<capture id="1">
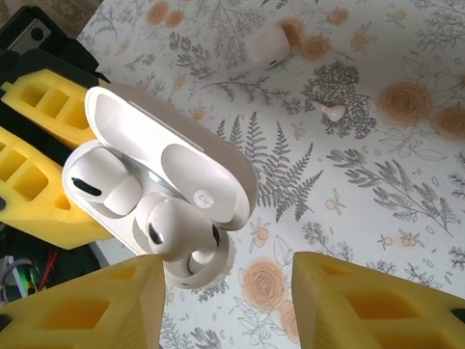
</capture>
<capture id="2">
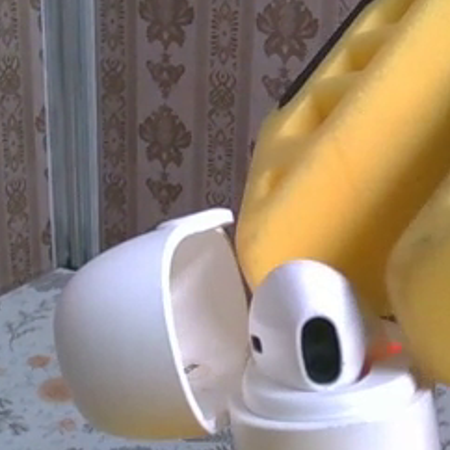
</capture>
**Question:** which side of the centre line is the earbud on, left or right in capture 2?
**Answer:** right

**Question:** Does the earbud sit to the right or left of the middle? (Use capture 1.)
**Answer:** left

